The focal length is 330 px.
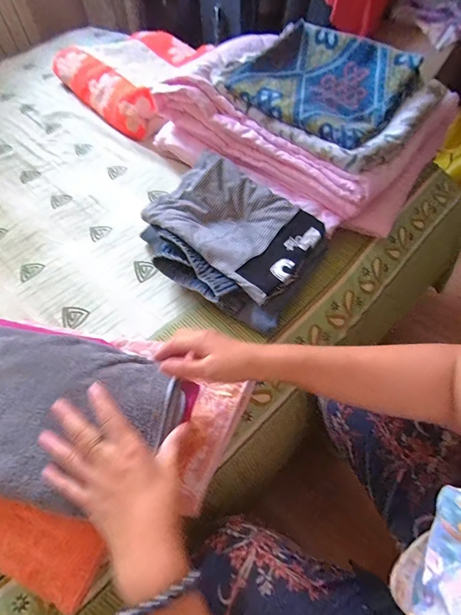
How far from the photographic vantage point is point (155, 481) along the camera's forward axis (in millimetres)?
308

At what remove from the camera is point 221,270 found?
55.9cm

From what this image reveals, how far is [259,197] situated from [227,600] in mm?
587

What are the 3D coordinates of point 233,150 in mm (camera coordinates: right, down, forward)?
(7, -327, 692)

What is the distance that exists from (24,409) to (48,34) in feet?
6.19

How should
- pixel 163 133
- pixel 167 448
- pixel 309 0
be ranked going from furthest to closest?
1. pixel 309 0
2. pixel 163 133
3. pixel 167 448

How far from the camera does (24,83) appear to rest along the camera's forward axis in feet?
3.46

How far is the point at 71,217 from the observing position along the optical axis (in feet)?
2.30

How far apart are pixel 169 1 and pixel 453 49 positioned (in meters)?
1.24

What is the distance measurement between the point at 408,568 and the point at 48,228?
0.81 m

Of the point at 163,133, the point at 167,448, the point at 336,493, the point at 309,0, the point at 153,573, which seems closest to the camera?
the point at 153,573

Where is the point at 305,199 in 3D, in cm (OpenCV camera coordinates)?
(15.0, -21.4, 65.9)

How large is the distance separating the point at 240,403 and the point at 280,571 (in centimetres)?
19.8

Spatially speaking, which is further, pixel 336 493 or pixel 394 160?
pixel 336 493

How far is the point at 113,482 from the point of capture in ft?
0.99

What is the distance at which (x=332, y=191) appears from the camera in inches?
23.52

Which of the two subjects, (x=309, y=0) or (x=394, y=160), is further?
(x=309, y=0)

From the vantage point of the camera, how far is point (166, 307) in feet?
1.90

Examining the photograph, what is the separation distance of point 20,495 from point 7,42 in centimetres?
181.9

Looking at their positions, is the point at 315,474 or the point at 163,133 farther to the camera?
the point at 315,474

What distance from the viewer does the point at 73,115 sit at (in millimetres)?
928

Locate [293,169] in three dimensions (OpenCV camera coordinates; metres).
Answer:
(0.118, -0.259, 0.625)

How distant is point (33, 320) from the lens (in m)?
0.56
